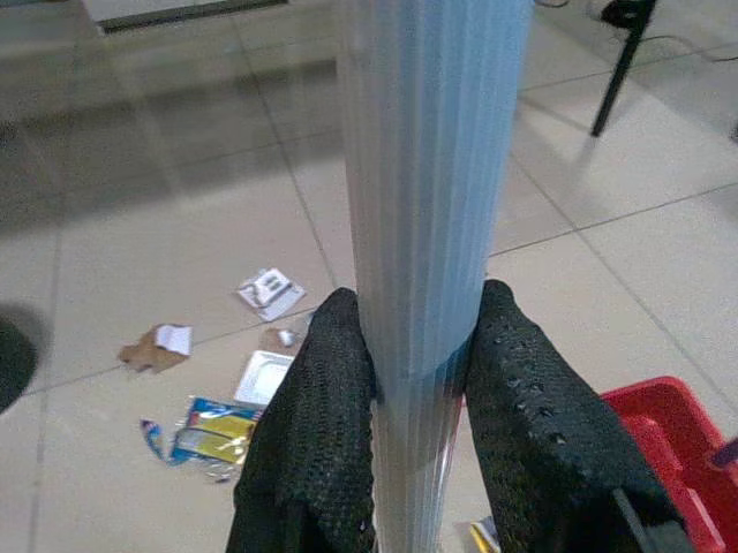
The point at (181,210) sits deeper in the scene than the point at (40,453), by 30.7 centimetres.
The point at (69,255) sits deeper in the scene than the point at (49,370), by 14.8 centimetres.
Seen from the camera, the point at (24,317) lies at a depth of 87.3 centimetres.
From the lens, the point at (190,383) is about 79.4 centimetres away.
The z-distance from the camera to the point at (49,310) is 88.1 centimetres.
